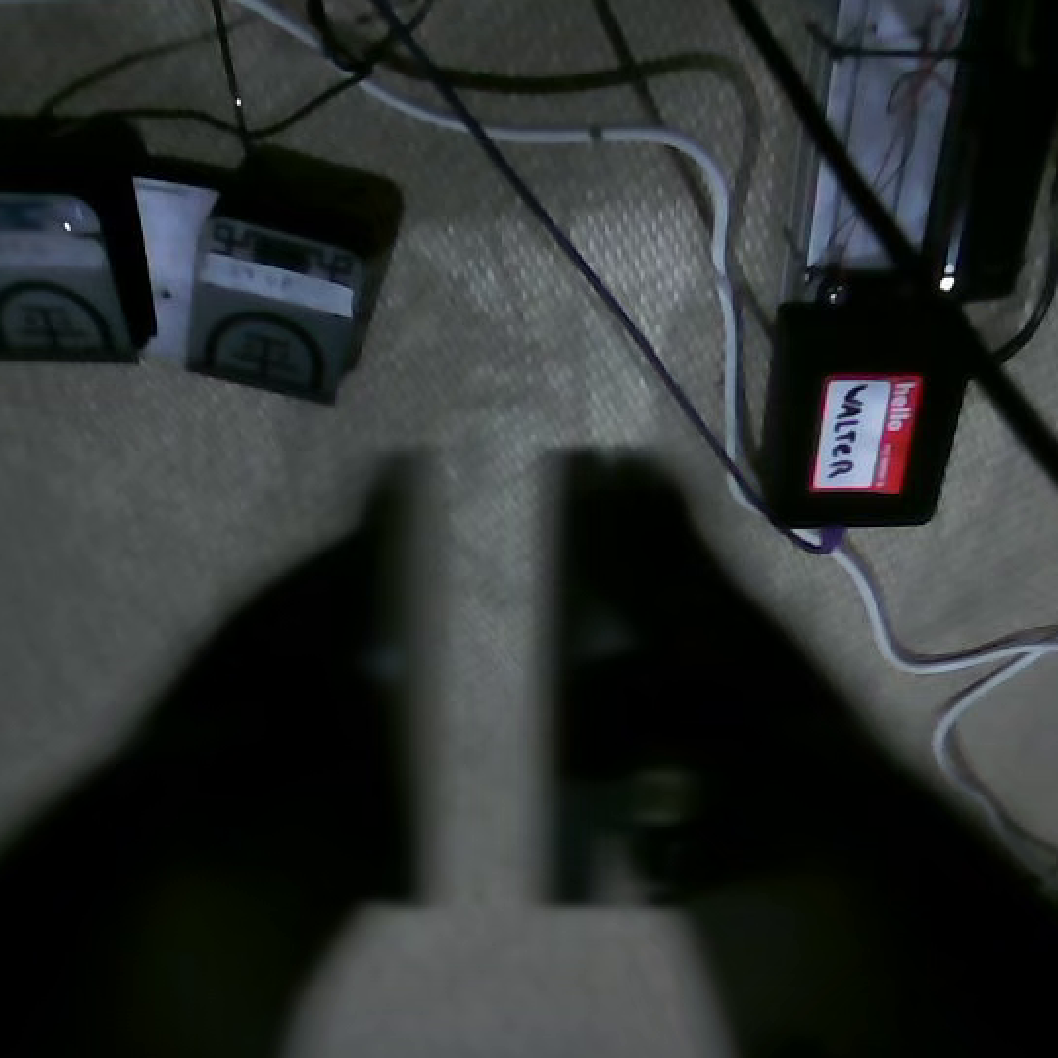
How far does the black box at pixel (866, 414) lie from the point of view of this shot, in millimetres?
I'd estimate 577 millimetres.

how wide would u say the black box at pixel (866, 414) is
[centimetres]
It measures about 10.2 centimetres.

